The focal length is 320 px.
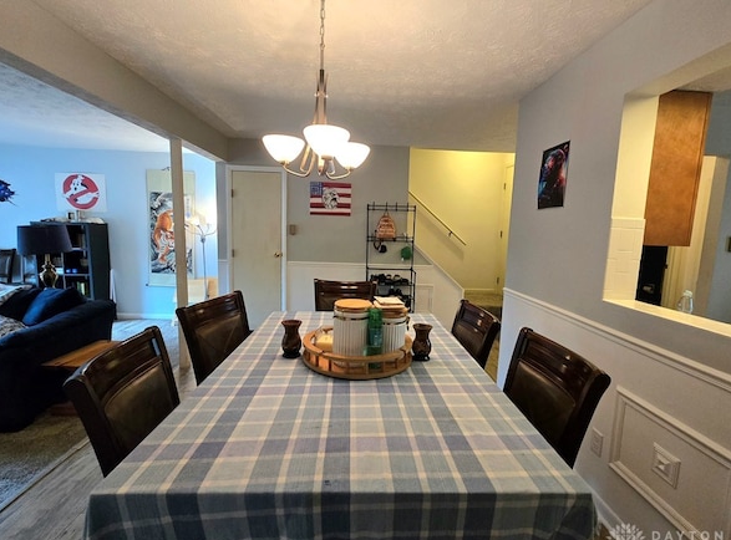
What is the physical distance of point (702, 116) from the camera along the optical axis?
172 cm

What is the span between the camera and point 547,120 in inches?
82.4

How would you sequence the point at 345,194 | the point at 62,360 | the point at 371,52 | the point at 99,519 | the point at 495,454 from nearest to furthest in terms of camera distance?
1. the point at 99,519
2. the point at 495,454
3. the point at 371,52
4. the point at 62,360
5. the point at 345,194

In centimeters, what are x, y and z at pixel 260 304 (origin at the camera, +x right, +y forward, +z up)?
(-135, 404, -44)

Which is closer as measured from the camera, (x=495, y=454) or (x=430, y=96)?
(x=495, y=454)

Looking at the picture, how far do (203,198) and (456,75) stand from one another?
365cm

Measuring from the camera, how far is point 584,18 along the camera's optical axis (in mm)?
1471

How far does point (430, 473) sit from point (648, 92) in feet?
6.08

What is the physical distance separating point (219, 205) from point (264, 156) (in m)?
0.83

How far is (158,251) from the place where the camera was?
14.1 feet

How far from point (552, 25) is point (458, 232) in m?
3.90

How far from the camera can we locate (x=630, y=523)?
145 cm

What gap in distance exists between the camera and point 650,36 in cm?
139

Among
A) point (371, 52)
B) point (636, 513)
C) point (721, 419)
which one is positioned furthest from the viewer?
point (371, 52)

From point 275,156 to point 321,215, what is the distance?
2.47 m

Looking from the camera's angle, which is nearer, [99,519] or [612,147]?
[99,519]

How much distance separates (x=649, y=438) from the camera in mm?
1372

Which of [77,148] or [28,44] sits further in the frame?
[77,148]

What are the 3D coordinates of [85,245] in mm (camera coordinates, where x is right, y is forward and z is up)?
(-3596, 3931, 314)

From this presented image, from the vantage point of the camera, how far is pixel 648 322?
139cm

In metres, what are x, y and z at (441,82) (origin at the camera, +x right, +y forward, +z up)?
(0.50, 2.15, 1.26)

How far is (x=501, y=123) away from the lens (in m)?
2.96

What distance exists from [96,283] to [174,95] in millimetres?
3040
